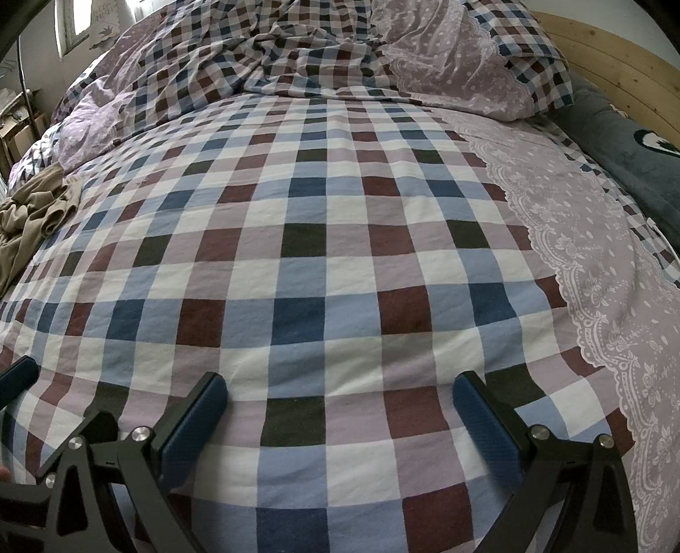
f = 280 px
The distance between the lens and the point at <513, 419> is 6.8 centimetres.
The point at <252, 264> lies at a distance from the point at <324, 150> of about 13.4 centimetres.
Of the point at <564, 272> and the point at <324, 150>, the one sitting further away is the point at <324, 150>.
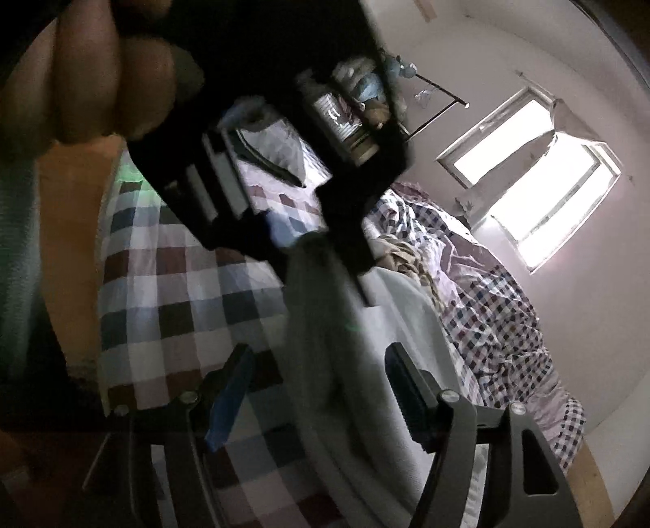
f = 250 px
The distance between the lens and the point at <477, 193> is 111.7 centimetres.
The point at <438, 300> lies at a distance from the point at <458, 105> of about 164.9 centimetres.
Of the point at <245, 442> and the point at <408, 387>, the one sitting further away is the point at <245, 442>.
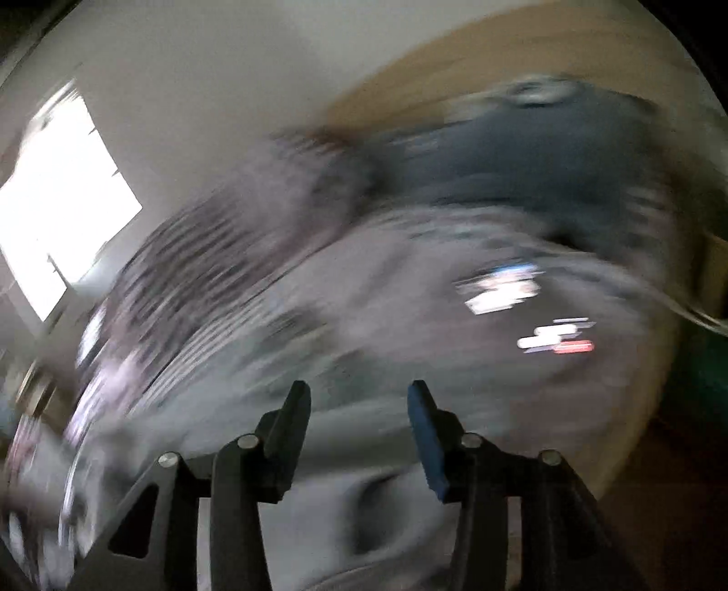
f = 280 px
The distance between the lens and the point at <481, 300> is 28.3 centimetres.
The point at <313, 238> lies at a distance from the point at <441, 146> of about 41.5 centimetres.
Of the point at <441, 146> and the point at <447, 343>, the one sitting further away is the point at <441, 146>.
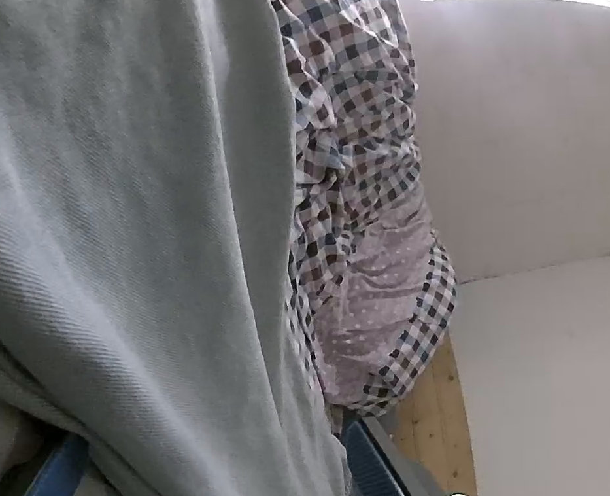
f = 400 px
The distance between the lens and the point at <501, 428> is 117.1 centimetres.
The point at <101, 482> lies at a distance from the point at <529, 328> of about 167.9 centimetres.
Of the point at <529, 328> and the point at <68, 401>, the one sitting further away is the point at <529, 328>.
